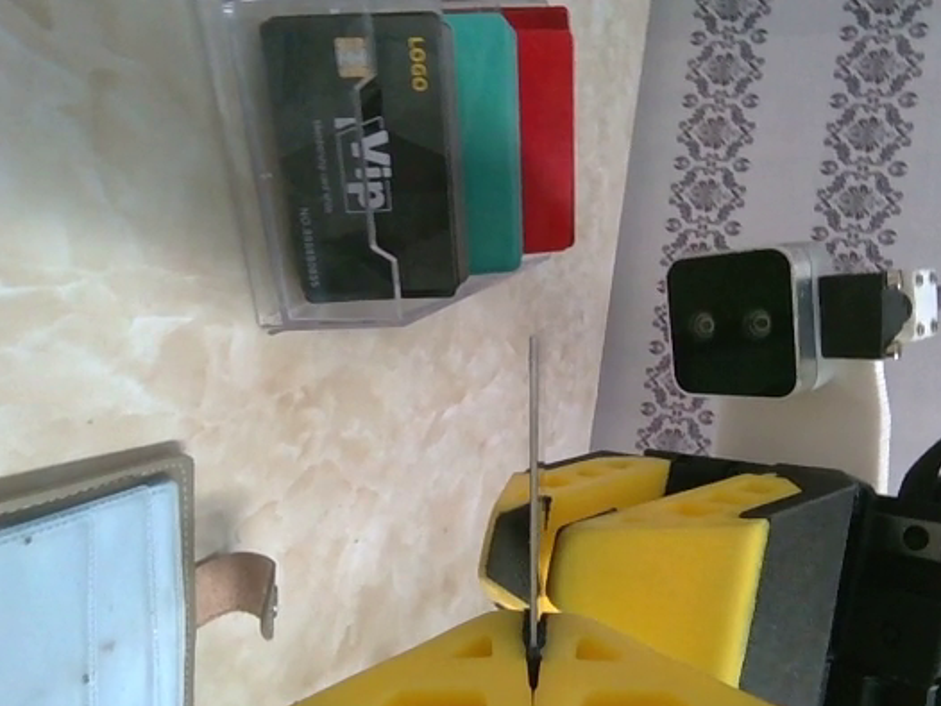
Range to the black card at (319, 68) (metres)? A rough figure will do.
0.22 m
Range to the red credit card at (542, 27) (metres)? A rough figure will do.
0.25 m
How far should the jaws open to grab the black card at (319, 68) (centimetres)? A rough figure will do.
6 cm
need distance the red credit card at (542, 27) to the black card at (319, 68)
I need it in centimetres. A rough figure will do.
8 cm
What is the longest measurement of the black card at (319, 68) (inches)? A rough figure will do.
3 in
